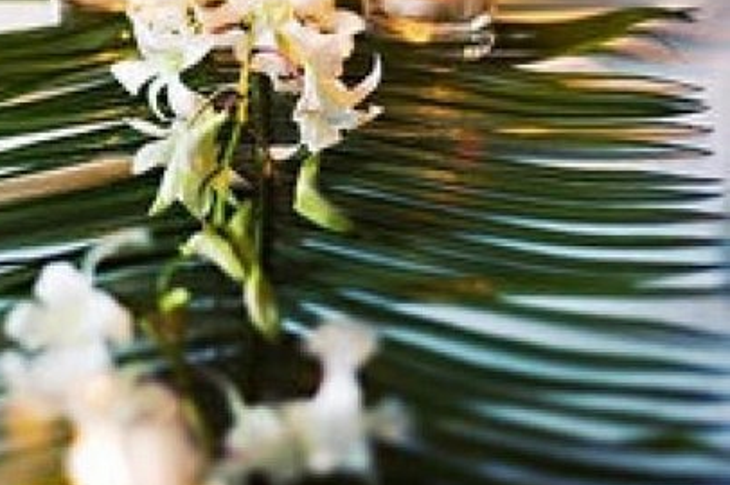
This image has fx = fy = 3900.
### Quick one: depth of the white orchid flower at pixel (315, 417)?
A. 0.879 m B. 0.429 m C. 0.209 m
A

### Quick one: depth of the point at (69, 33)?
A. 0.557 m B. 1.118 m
B

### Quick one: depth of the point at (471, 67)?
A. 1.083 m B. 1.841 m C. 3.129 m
A

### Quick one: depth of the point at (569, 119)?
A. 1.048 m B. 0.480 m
A

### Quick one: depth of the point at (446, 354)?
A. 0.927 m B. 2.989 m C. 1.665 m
A

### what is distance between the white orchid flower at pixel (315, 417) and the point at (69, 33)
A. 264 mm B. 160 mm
A

